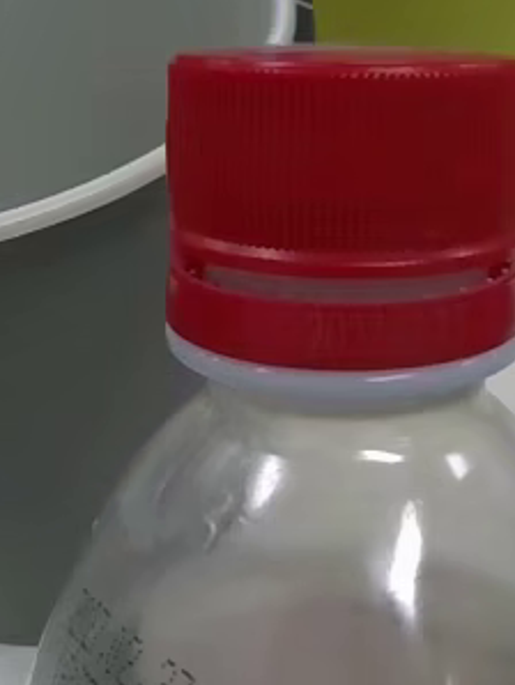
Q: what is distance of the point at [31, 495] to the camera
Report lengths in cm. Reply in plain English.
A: The point at [31, 495] appears at a camera distance of 27.5 centimetres.
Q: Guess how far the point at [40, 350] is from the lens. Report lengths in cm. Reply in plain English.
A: From where the picture was taken, the point at [40, 350] is about 23.0 centimetres away.
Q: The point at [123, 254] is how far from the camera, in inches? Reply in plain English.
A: Seen from the camera, the point at [123, 254] lies at a depth of 8.7 inches.
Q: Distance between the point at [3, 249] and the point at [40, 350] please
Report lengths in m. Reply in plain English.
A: The point at [3, 249] and the point at [40, 350] sit about 0.036 metres from each other.
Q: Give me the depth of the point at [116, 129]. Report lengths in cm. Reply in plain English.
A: From the viewpoint of this photo, the point at [116, 129] is 36.5 centimetres away.
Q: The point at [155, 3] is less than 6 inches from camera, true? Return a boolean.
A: False
